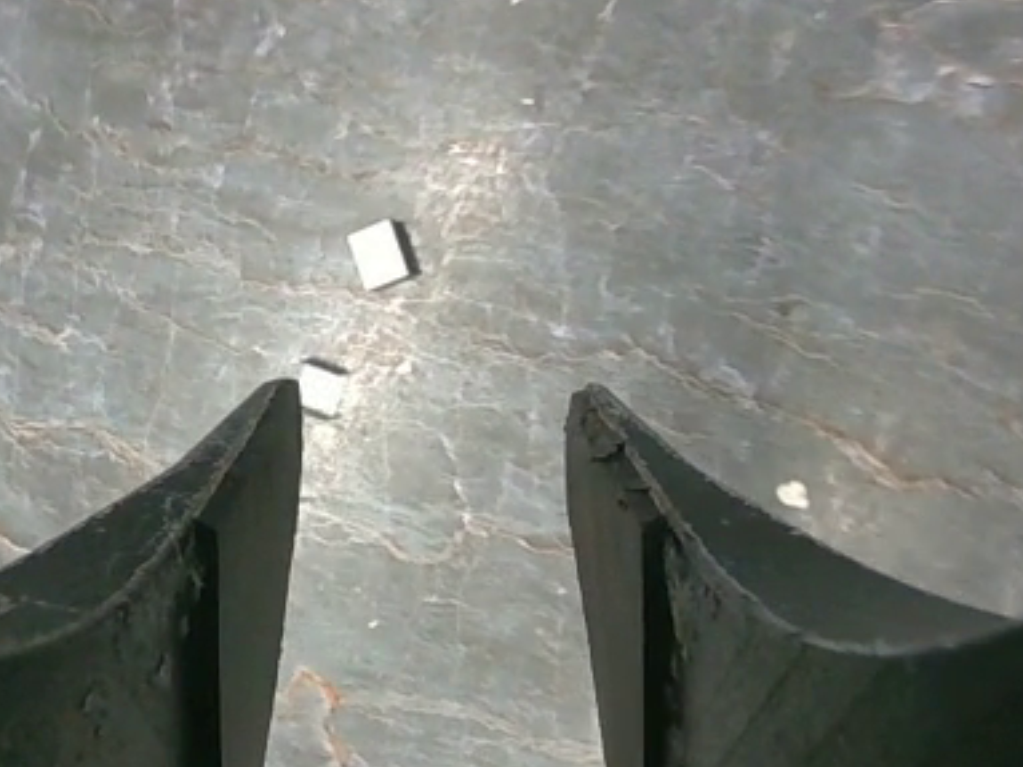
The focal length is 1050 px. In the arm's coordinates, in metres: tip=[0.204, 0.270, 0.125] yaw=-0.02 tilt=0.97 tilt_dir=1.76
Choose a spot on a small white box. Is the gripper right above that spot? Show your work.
Small white box: at (380, 247)
Where the gripper would land: (565, 379)
Error right in the image: about -0.046 m
Error up in the image: about 0.033 m
Image right, in the arm's axes = (cos(yaw), sin(yaw)) = (cos(-0.02), sin(-0.02)) = (1.000, -0.020)
Image up, in the arm's axes = (-sin(yaw), cos(yaw)) = (0.020, 1.000)
Move = error right * image right + error up * image up = -0.046 * (1.000, -0.020) + 0.033 * (0.020, 1.000) = (-0.045, 0.034) m
Goal = tip + move = (0.204, 0.270) + (-0.045, 0.034) = (0.159, 0.304) m
Distance to move = sqrt((-0.045)^2 + 0.034^2) = 0.056 m
Lined up (within 0.02 m)? 0.056 >= 0.02, so no
